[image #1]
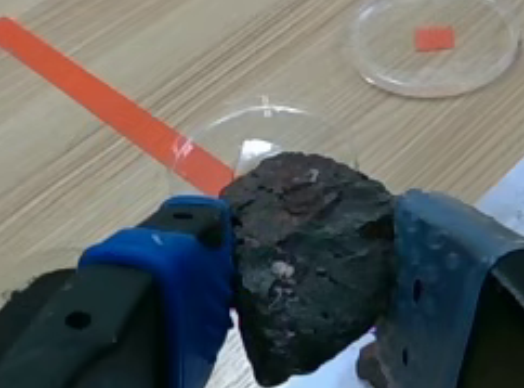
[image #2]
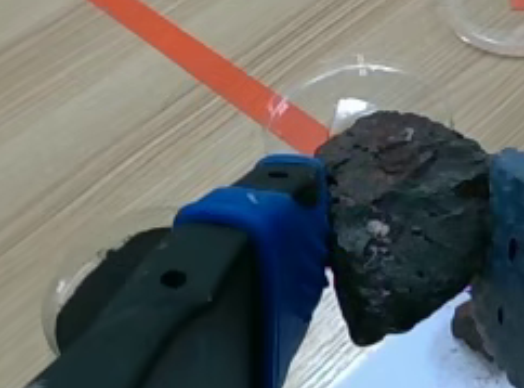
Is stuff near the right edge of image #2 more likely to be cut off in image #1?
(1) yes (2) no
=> (2) no
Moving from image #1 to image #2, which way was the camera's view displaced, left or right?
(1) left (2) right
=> (1) left
